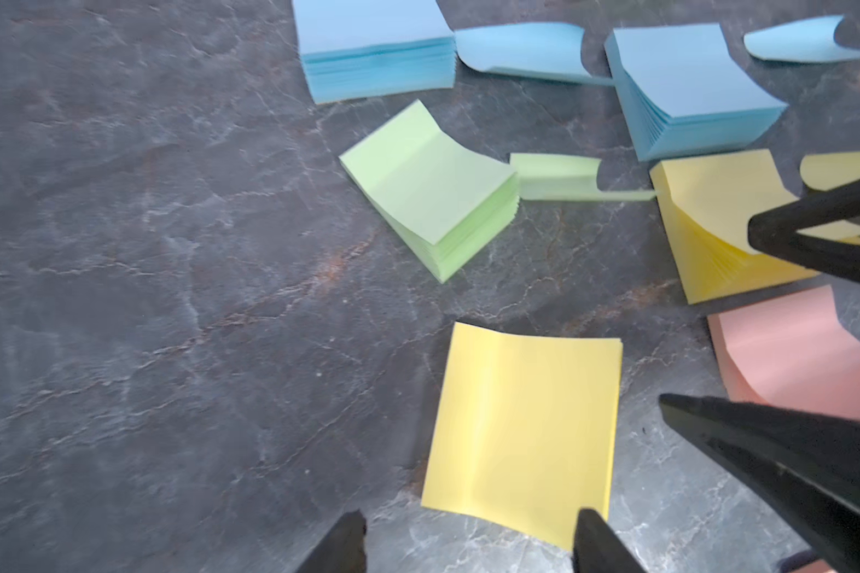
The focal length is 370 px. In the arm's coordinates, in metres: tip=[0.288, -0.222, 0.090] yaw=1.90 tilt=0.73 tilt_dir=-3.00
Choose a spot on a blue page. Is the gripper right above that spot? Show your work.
Blue page: at (524, 48)
Going straight down, the gripper lands at: (436, 488)
Error right in the picture: about 0.048 m
Error up in the picture: about 0.224 m
Picture right, in the arm's axes = (cos(yaw), sin(yaw)) = (cos(1.90), sin(1.90)) = (-0.323, 0.946)
Picture up, in the arm's axes = (-sin(yaw), cos(yaw)) = (-0.946, -0.323)
Move = error right * picture right + error up * picture up = 0.048 * (-0.323, 0.946) + 0.224 * (-0.946, -0.323) = (-0.227, -0.027) m
Target = tip + move = (0.288, -0.222) + (-0.227, -0.027) = (0.061, -0.249) m
Distance to move = sqrt((-0.227)^2 + (-0.027)^2) = 0.229 m
Lined up (within 0.02 m)? 0.229 >= 0.02, so no
